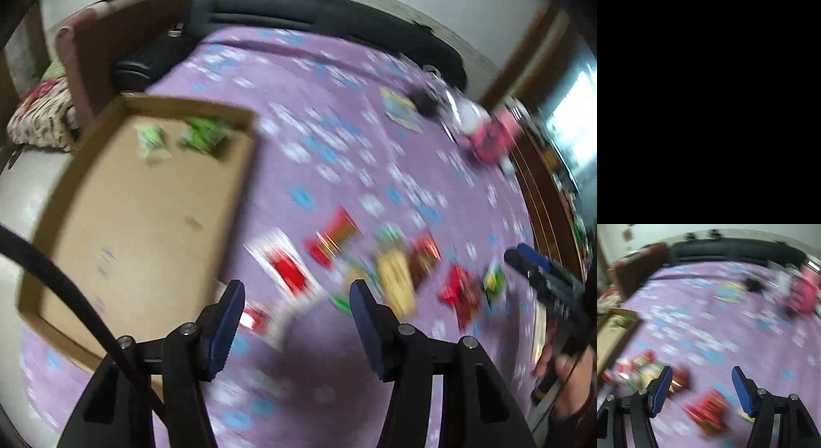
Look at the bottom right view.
Q: Can you tell if the point at [683, 331] is more than 150 mm away from the camera?
A: No B: Yes
A: B
Q: What distance separates the red packet located at [709, 407] from the camera?
A: 157 mm B: 327 mm
A: A
Q: quick check: the point at [612, 301] or the point at [643, 249] closer to cam?
A: the point at [612, 301] B: the point at [643, 249]
A: B
Q: Looking at this photo, is the point at [612, 287] or the point at [715, 407] farther from where the picture was taken?
A: the point at [715, 407] B: the point at [612, 287]
A: B
Q: which is nearer, the point at [613, 279] or the point at [714, 394]
A: the point at [613, 279] B: the point at [714, 394]
A: B
